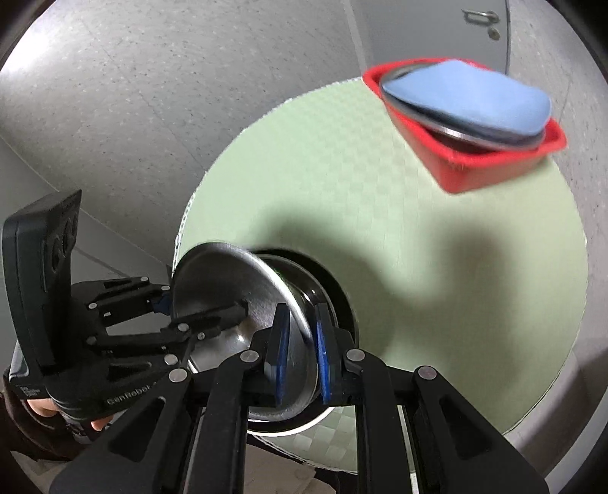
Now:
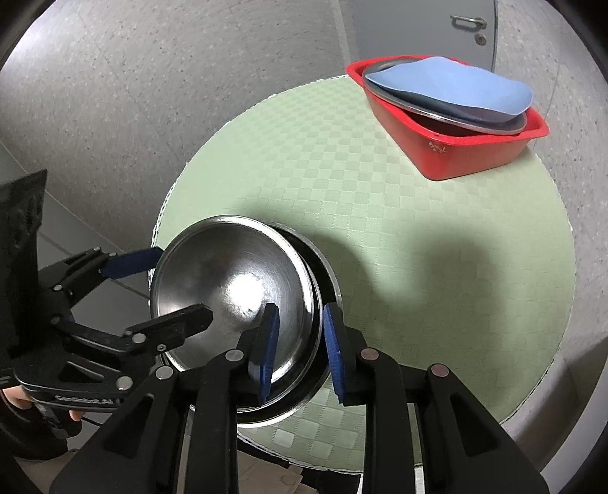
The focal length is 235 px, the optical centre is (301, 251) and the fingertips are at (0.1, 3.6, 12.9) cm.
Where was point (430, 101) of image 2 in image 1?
[449, 116]
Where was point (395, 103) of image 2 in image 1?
[413, 118]
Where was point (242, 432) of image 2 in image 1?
[264, 436]
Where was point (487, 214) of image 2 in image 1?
[503, 228]
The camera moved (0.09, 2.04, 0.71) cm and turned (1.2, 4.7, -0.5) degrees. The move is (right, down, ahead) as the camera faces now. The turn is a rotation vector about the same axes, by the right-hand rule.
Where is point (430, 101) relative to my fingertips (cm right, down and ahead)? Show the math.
Same point in image 1: (449, 116)
Lens distortion: too large to triangulate
Depth by eye: about 14.7 cm
Right of the camera: about 11.0 cm
Down from the camera: about -12.7 cm
Offset = (right, down, depth) - fingertips = (11.0, -12.7, 14.7) - (0.1, 3.6, 12.9) = (10.9, -16.3, 1.8) cm
Would the fingertips close on that exact spot? no
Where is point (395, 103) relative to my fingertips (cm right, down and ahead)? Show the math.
Same point in image 1: (413, 118)
Lens distortion: too large to triangulate
Depth by eye: about 17.1 cm
Right of the camera: about 8.5 cm
Down from the camera: about -13.4 cm
Offset = (right, down, depth) - fingertips = (8.5, -13.4, 17.1) - (0.1, 3.6, 12.9) = (8.4, -17.0, 4.2) cm
Would the fingertips close on that exact spot? no
